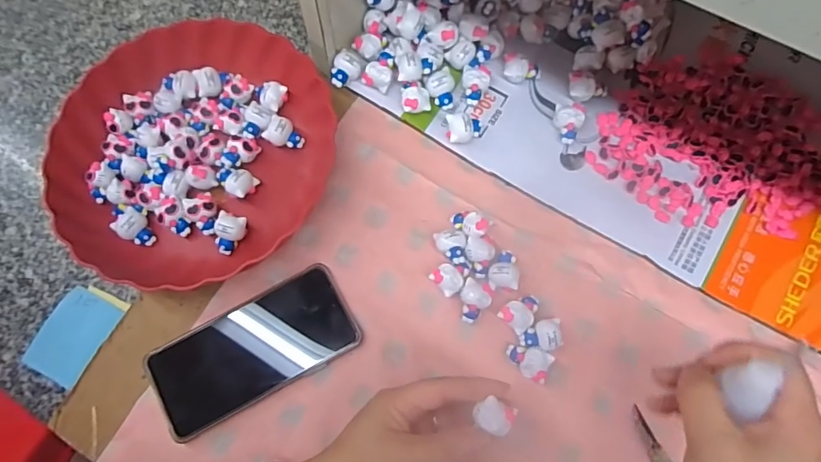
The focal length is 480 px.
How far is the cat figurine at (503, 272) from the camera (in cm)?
40.8
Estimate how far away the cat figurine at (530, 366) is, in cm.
39.0
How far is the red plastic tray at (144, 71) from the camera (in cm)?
42.9
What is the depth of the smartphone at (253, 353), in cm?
39.5
